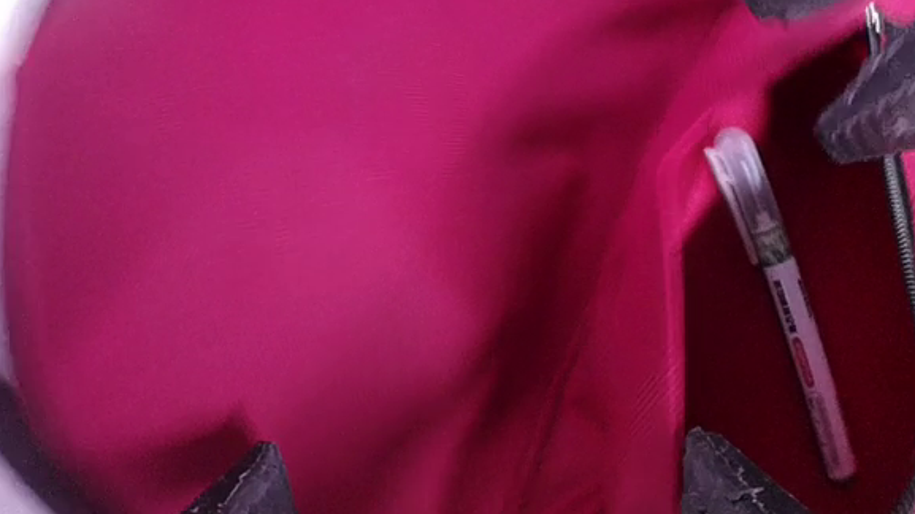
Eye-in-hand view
Would it be wrong to say the gripper is to the right of the white marker pen at column 735, row 161 in the wrist camera image?
A. yes
B. no
A.
To get the white marker pen at column 735, row 161 centred in the shot as soon as possible, should the camera turn right or left?
A. left
B. right
B.
